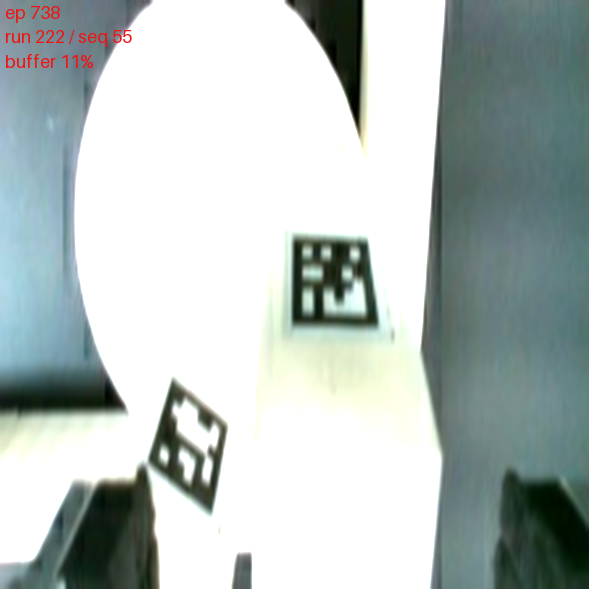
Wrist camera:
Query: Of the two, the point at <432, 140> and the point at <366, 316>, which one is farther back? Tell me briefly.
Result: The point at <432, 140> is the farther one.
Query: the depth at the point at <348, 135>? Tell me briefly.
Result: Roughly 0.140 m.
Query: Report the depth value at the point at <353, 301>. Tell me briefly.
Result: Maybe 0.100 m.
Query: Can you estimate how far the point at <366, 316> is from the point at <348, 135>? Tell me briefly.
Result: Looks like 0.055 m.
